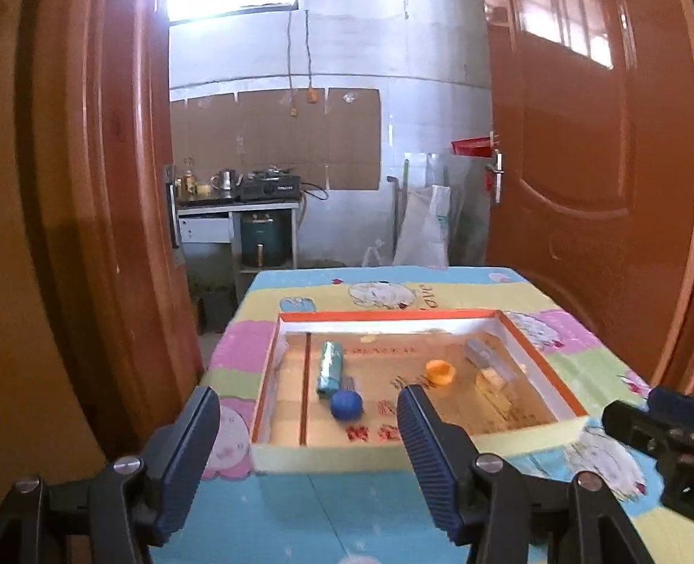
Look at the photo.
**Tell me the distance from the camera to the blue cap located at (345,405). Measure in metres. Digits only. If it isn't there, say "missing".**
0.314

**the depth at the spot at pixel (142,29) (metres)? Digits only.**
0.210

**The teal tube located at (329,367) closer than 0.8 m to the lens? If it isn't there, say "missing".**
yes

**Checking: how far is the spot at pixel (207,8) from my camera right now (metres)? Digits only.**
1.785

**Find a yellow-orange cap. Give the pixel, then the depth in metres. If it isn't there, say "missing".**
(440,371), 0.367 m

